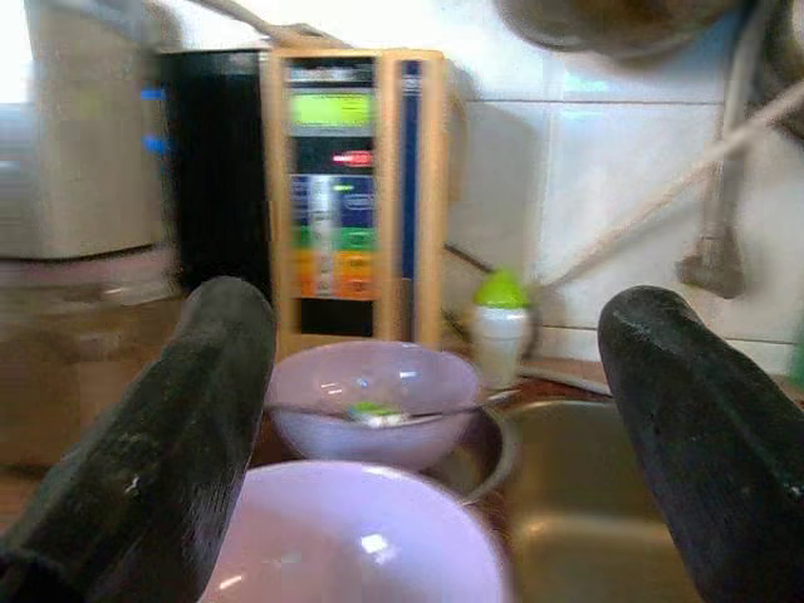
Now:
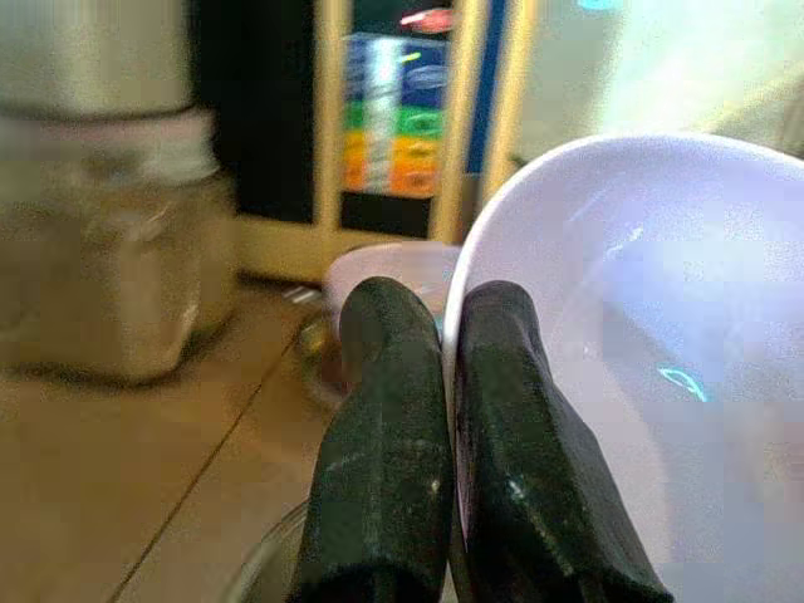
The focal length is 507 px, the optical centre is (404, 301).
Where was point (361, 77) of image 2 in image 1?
[304, 206]
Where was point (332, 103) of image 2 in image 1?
[283, 227]
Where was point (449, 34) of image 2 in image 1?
[373, 169]
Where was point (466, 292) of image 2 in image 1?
moved
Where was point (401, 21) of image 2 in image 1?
[333, 160]
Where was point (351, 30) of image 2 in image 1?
[294, 169]
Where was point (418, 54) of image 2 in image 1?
[350, 186]
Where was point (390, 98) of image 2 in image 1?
[329, 221]
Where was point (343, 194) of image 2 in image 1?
[299, 300]
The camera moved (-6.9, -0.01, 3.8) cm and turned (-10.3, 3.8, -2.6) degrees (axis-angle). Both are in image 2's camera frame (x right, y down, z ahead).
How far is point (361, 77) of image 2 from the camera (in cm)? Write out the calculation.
Same point in image 1: (304, 206)
Lens distortion: small
With the camera's turn undone = (304, 206) rotated by (10.3, -3.8, 2.6) degrees = (269, 99)
Shift in x = 269 - 361 = -92 px
Pixels from centre = 269 - 404 = -135 px
Depth = (focal length · move right - pixels from centre · move ahead) / shift = (507 · (-6.9) - (-135) · 3.8) / (-92) = (-3498.3 - (-513)) / (-92) = -2985.3 / (-92) = 32.4 cm
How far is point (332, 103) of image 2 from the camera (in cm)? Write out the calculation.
Same point in image 1: (283, 227)
Lens distortion: small
With the camera's turn undone = (283, 227) rotated by (10.3, -3.8, 2.6) degrees = (246, 121)
Shift in x = 246 - 332 = -86 px
Pixels from centre = 246 - 404 = -158 px
Depth = (focal length · move right - pixels from centre · move ahead) / shift = (507 · (-6.9) - (-158) · 3.8) / (-86) = (-3498.3 - (-600.4)) / (-86) = -2897.9 / (-86) = 33.7 cm
